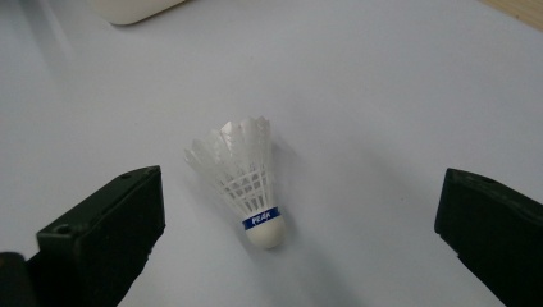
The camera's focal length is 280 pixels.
What's the length of the vector from the shuttlecock located at [245, 178] to pixel [96, 42]?
It's about 25.9 cm.
how far is pixel [447, 91] from pixel [325, 261] in real life
Looks like 18.4 cm.
Is pixel [325, 261] farther from the camera than pixel [447, 91], or is it the other way around?
The farther one is pixel [447, 91].
What depth would a depth sensor at the camera report for pixel [141, 77]?
I'd say 27.2 cm.
